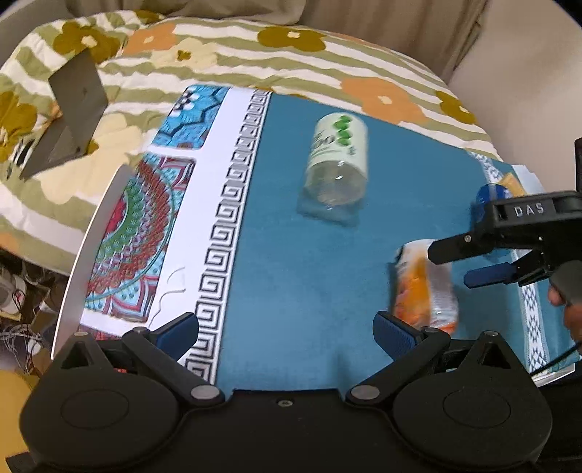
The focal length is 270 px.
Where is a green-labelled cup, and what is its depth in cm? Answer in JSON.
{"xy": [336, 163], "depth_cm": 23.2}
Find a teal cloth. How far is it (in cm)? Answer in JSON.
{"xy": [291, 291], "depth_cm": 23.8}
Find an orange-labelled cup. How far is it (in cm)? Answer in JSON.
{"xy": [423, 284], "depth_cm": 20.6}
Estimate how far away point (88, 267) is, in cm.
19.0
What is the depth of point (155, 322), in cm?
20.4
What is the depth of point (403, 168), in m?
0.33
